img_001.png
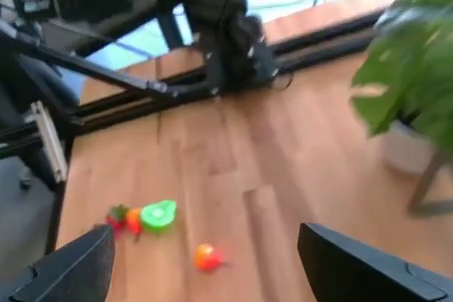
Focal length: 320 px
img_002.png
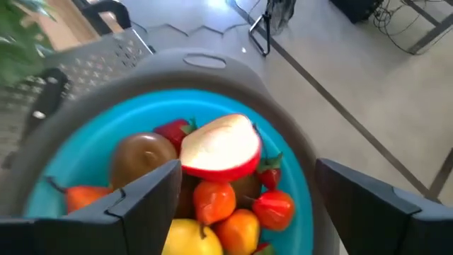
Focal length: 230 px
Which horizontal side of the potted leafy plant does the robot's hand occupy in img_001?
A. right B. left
B
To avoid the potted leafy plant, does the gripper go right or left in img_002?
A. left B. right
B
